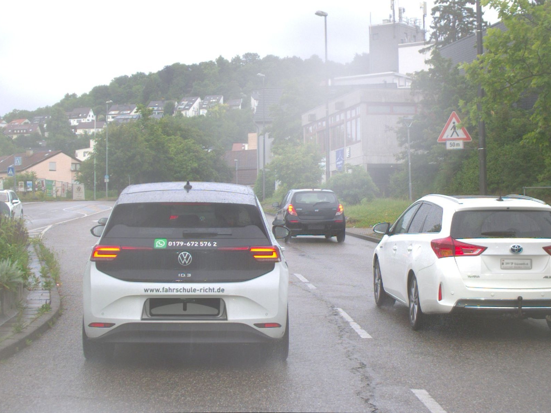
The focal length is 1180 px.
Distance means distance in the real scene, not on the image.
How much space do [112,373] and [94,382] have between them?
23 cm

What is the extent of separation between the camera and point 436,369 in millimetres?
10928

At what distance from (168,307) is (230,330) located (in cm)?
52

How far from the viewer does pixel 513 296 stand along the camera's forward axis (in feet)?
37.3

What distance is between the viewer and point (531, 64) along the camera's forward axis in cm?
2594

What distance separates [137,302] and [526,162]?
46.7 meters

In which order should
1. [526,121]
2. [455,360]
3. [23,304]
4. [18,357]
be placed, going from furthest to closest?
[526,121]
[23,304]
[455,360]
[18,357]

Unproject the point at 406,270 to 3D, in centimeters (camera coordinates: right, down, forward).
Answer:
(150, 73, 1354)

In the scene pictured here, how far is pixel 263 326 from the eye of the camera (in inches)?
365

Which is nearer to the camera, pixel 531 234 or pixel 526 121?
pixel 531 234

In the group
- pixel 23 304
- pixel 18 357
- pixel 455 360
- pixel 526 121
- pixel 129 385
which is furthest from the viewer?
pixel 526 121

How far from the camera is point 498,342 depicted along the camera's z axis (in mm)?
11572

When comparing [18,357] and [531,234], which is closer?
[18,357]

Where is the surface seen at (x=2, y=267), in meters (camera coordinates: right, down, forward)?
(-2.89, 0.64, 12.44)

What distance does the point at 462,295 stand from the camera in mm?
11417

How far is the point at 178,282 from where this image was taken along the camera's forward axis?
9.21 meters

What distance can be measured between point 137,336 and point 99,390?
523 millimetres

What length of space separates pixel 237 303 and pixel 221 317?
17 centimetres

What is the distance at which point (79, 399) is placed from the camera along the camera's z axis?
28.0ft

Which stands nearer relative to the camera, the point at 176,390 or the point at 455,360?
the point at 176,390

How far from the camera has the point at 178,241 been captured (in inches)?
369

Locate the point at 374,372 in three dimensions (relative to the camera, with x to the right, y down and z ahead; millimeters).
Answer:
(827, 1379, 9883)

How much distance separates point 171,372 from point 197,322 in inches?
25.3
